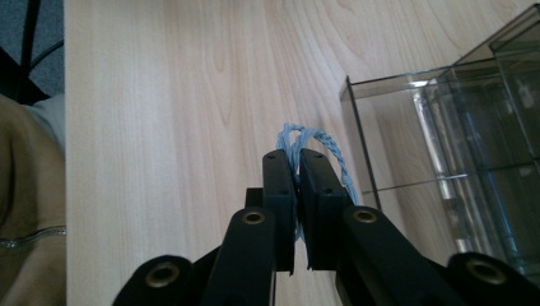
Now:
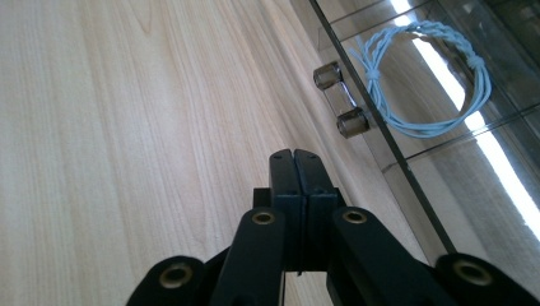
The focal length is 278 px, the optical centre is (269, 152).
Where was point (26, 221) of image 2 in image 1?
[114, 269]
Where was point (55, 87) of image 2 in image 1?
[145, 157]
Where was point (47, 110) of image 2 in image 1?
[137, 176]
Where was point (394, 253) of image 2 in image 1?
on the gripper
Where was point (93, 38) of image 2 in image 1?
[180, 118]
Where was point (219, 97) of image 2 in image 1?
hidden
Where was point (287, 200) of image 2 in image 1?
on the gripper
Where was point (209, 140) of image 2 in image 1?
hidden
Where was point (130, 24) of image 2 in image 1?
[212, 113]
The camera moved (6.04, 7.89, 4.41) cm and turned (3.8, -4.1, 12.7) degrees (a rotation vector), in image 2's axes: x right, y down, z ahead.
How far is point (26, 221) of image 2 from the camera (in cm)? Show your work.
Same point in image 1: (114, 269)
Lens distortion: small
With the camera's turn undone = (114, 269) rotated by (-3.8, 4.1, -12.7) degrees = (165, 316)
Disparity in x = 165 - 26 = 139 px
Pixels from centre = 165 - 269 = -104 px
Depth = (focal length * move right - pixels from centre * move ahead) / disparity = (278 * 6.04 - (-104) * 4.41) / 139 = (1679.12 - (-458.64)) / 139 = 2137.76 / 139 = 15.4 cm
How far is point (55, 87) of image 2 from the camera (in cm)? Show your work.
Same point in image 1: (145, 157)
Lens distortion: small
With the camera's turn undone = (145, 157) rotated by (-3.8, 4.1, -12.7) degrees = (173, 199)
Disparity in x = 173 - 55 = 118 px
Pixels from centre = 173 - 269 = -96 px
Depth = (focal length * move right - pixels from centre * move ahead) / disparity = (278 * 6.04 - (-96) * 4.41) / 118 = (1679.12 - (-423.36)) / 118 = 2102.48 / 118 = 17.8 cm
